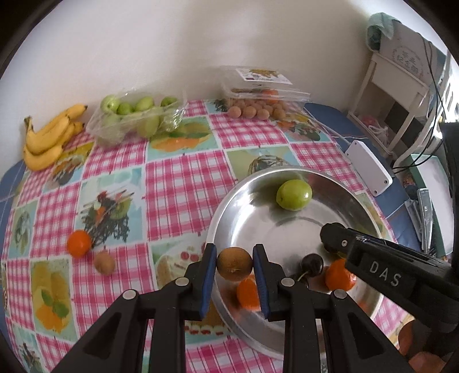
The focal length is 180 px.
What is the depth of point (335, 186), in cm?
22.1
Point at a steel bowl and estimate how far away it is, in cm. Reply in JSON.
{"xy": [226, 206], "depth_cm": 18.2}
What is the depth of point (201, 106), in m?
0.349
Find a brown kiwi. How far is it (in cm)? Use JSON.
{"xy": [235, 263], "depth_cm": 11.2}
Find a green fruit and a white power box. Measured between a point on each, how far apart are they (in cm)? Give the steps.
Green fruit: at (294, 195), depth ~ 20.1 cm
White power box: at (368, 167), depth ~ 26.4 cm
Offset across the image ~ 20.1 cm
Depth offset = 26.4 - 20.1 = 6.3 cm
Distance = sqrt(offset across the image**2 + depth offset**2) = sqrt(20.1**2 + 6.3**2) = 21.1 cm
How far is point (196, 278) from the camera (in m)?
0.084
